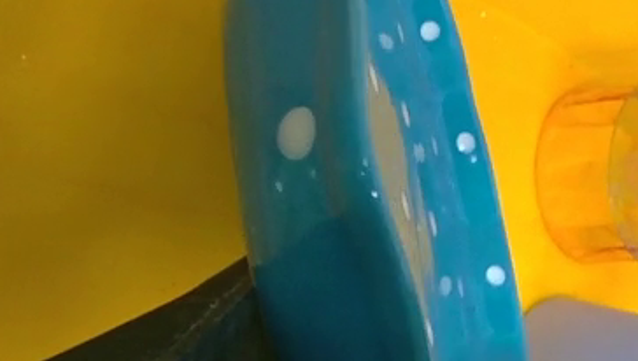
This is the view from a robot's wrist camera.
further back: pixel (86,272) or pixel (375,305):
pixel (86,272)
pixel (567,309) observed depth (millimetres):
317
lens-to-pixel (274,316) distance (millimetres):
106
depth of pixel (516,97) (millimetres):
314
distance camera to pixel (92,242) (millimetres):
216
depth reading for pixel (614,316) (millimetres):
310
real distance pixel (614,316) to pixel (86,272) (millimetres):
212
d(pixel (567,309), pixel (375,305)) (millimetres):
245
